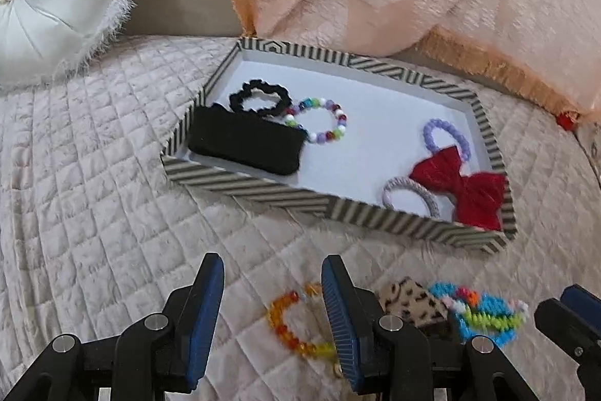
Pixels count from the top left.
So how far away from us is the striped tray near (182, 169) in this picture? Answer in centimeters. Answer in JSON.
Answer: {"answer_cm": 26}
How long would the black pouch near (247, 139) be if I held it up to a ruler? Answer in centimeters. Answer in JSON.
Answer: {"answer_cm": 11}
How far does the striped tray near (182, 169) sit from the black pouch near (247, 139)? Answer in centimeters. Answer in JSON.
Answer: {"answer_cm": 7}
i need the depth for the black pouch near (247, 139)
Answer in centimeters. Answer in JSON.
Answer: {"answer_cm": 28}
